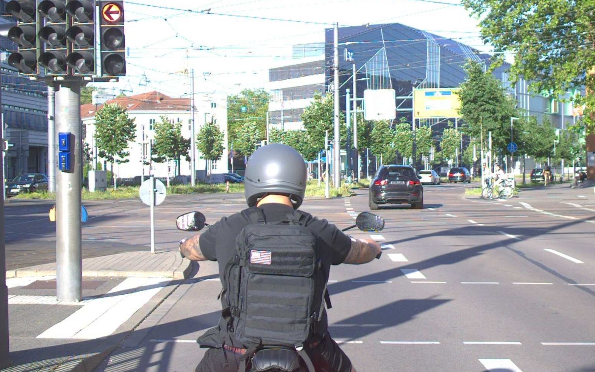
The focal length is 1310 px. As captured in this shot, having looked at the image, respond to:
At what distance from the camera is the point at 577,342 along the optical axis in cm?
1157

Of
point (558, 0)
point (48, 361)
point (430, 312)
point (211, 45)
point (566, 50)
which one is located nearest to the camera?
point (48, 361)

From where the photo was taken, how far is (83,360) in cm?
950

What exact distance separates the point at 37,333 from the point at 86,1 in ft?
12.8

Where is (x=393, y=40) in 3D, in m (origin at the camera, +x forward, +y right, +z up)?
(43.34, 3.18, 4.79)

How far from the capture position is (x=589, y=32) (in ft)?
212

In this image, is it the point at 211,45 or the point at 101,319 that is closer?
the point at 101,319

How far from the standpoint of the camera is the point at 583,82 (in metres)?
67.2

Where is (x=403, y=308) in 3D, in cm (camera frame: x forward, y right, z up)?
(1410, 114, -131)

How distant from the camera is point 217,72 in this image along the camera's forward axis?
174 ft

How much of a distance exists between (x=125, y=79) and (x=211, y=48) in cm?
3051

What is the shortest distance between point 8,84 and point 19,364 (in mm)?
1958

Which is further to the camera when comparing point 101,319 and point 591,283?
point 591,283

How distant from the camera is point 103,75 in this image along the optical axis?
13664 mm

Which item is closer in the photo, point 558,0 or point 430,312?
point 430,312

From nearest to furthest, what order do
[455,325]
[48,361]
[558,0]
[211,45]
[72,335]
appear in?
[48,361] → [72,335] → [455,325] → [211,45] → [558,0]

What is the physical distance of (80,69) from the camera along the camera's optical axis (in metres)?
13.9

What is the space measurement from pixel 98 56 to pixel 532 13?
5303 centimetres

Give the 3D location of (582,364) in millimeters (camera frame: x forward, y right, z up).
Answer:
(10092, 2211, -1376)

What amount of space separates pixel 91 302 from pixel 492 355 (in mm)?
5227

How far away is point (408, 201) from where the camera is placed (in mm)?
47073

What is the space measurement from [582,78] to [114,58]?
52374 mm

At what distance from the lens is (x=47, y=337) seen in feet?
36.9
